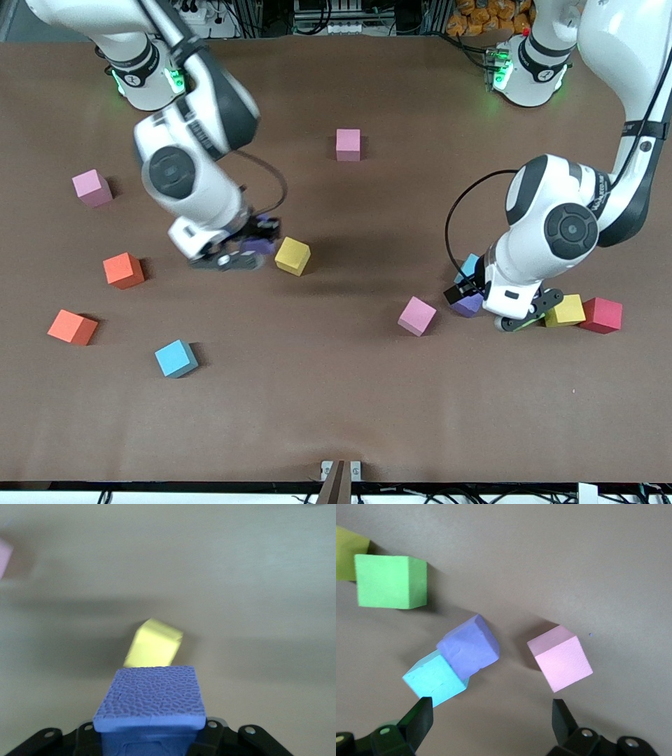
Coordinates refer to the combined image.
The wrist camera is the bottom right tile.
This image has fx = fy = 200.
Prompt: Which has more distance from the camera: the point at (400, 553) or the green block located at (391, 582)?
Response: The point at (400, 553)

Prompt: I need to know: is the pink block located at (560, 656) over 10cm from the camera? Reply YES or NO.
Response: YES

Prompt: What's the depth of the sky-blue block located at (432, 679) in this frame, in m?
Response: 0.267m

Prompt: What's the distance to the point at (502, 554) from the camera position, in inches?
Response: 11.3in

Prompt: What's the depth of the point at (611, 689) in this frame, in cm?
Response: 34.7cm

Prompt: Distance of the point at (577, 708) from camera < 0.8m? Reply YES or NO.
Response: YES

